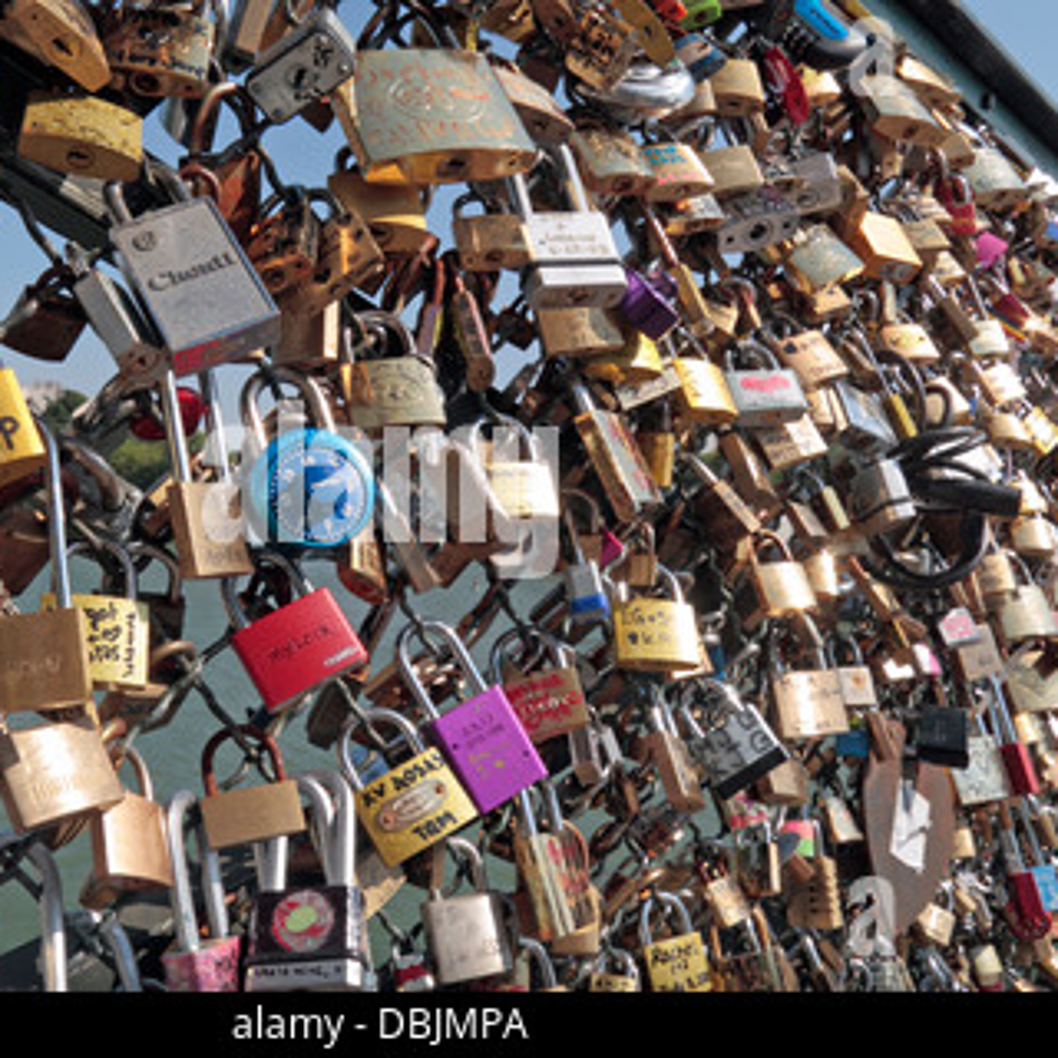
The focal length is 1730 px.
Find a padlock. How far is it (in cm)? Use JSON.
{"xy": [41, 636], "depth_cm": 55.7}
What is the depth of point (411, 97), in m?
0.686
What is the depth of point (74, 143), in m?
0.612
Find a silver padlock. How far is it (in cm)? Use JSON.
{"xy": [193, 282], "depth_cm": 60.2}
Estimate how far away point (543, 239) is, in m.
0.761
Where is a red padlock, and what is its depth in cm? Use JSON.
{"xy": [292, 639], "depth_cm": 63.0}
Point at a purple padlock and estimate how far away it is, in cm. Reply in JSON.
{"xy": [474, 729], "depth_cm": 69.9}
